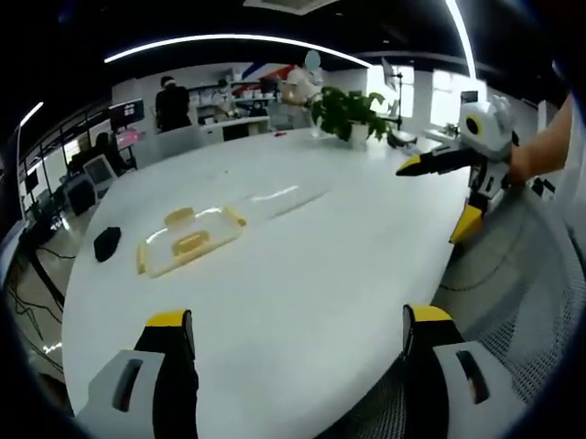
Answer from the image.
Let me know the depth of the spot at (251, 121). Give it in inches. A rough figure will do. About 119 in
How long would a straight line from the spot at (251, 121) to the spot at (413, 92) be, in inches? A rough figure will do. About 168 in
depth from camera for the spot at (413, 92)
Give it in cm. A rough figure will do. About 364 cm
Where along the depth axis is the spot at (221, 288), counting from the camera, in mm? About 215 mm
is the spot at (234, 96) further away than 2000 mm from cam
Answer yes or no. Yes
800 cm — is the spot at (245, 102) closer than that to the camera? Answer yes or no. Yes
